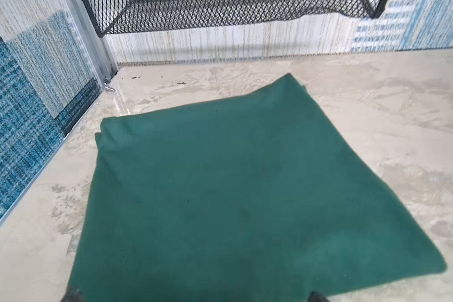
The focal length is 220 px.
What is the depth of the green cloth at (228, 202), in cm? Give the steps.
Actual size ≈ 25.8 cm
Edges: (81, 235), (371, 171)
Size in the image = √((371 − 81)² + (235 − 171)²) = 297 px
Depth = focal length × actual size ÷ size in the image = 220 × 25.8 ÷ 297 = 19.1 cm
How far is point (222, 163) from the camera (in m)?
0.235
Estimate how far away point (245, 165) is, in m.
0.229
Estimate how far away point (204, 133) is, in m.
0.258
